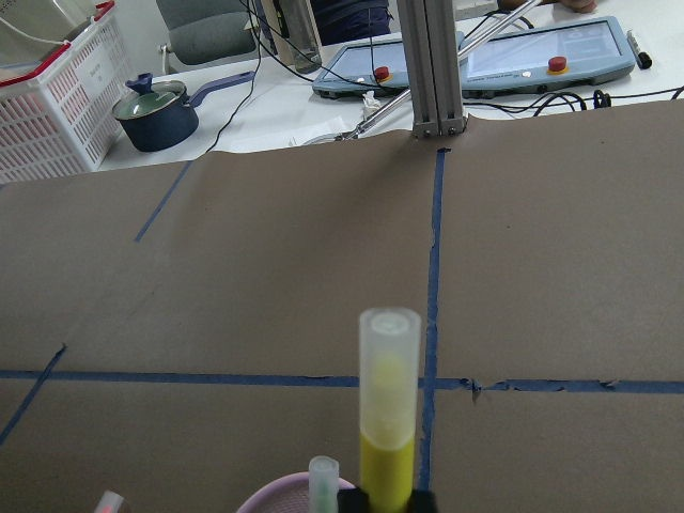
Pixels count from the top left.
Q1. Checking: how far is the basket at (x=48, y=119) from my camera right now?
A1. about 38.0 inches

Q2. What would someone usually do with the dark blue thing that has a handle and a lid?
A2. Cook food

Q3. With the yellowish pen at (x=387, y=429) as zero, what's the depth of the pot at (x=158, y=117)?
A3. about 35.1 inches

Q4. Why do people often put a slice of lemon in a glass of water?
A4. They do it to give the water a fresh, slightly tangy flavour.

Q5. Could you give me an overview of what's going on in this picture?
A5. A yellow marker-like object with a cloudy cap stands upright in the foreground, above a work surface covered in brown paper and marked with blue tape. Behind it, a white table holds a small dark blue pan with a lid, a white plastic basket and two control panels with red buttons. A metal post rises near the middle, and there is a grey chair in the background.

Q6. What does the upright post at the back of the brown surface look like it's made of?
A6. It looks like it's made of metal, probably aluminium.

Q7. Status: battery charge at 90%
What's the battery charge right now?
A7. The battery charge is at 90%.

